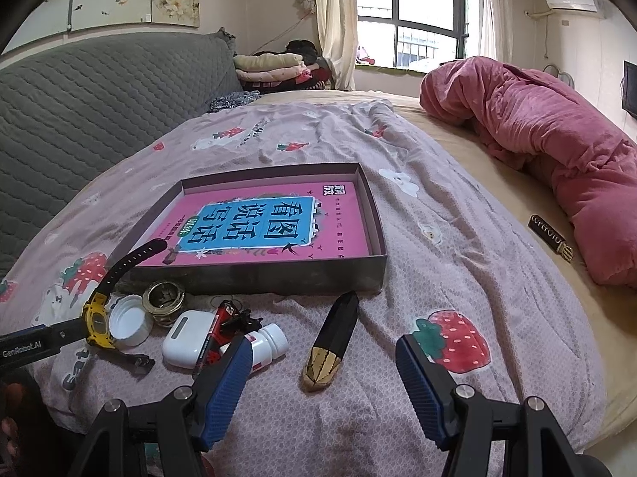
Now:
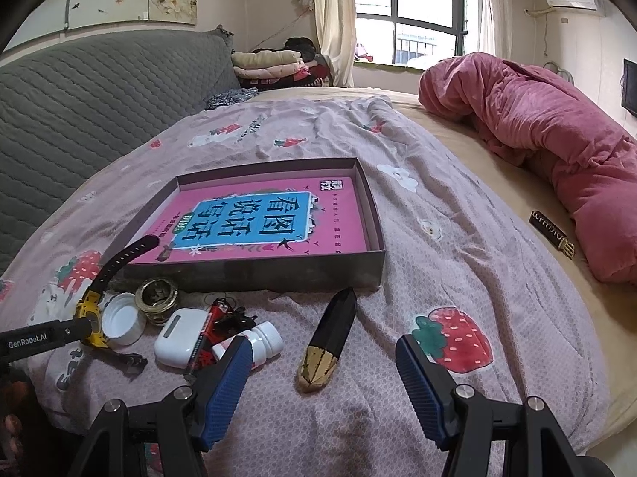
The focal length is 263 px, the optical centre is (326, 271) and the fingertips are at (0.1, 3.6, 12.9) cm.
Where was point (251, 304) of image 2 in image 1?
[257, 306]
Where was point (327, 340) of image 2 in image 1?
[331, 341]
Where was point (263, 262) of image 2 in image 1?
[268, 266]
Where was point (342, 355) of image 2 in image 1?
[345, 356]
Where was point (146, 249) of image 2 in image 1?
[153, 252]
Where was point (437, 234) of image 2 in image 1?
[437, 238]
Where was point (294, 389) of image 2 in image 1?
[298, 388]
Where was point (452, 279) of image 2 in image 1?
[451, 282]
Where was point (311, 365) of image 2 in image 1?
[315, 365]
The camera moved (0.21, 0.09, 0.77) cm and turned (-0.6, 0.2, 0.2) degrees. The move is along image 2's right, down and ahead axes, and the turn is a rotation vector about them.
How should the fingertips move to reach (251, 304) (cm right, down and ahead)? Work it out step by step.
Same point in image 1: (257, 306)
Lens distortion: small
Corrected for the turn = (257, 306) rotated by (0.6, -0.2, -0.2) degrees = (256, 303)
Parallax in x = 256 − 251 = 5 px, too small to triangulate
Estimated depth ≈ 21.8 cm
Right of the camera ≈ -6.4 cm
Down from the camera ≈ 2.8 cm
Offset = (right, down, depth) − fingertips = (-6.4, 2.8, 21.8) − (0.1, 3.6, 12.9) = (-6.5, -0.8, 8.9) cm
Would closing now pinch that exact spot? no
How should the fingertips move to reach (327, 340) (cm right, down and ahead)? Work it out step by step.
Same point in image 1: (331, 341)
Lens distortion: small
Corrected for the turn = (331, 341) rotated by (0.6, -0.2, -0.2) degrees = (330, 338)
Parallax in x = 330 − 327 = 3 px, too small to triangulate
Estimated depth ≈ 17.5 cm
Right of the camera = (x − centre x) × depth / focal length = (327 − 326) × 17.5 / 263 = 0.1 cm
Down from the camera = (y − centre y) × depth / focal length = (340 − 271) × 17.5 / 263 = 4.6 cm
Offset = (right, down, depth) − fingertips = (0.1, 4.6, 17.5) − (0.1, 3.6, 12.9) = (0.0, 1.0, 4.6) cm
Would closing now pinch that exact spot? no
